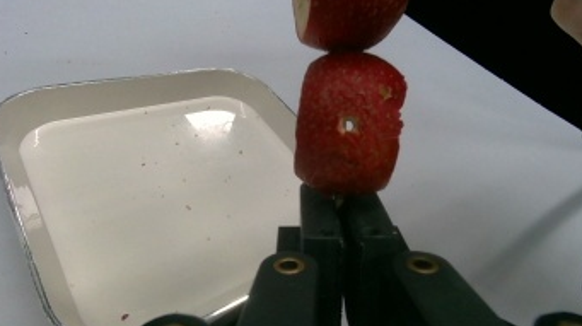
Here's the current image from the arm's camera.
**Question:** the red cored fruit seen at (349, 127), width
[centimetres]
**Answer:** Maybe 2.3 centimetres.

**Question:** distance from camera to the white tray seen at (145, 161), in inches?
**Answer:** That's 7.6 inches.

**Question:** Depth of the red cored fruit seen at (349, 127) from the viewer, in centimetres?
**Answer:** Around 7.8 centimetres.

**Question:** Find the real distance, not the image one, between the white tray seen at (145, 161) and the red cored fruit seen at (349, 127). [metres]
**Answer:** ~0.147 metres

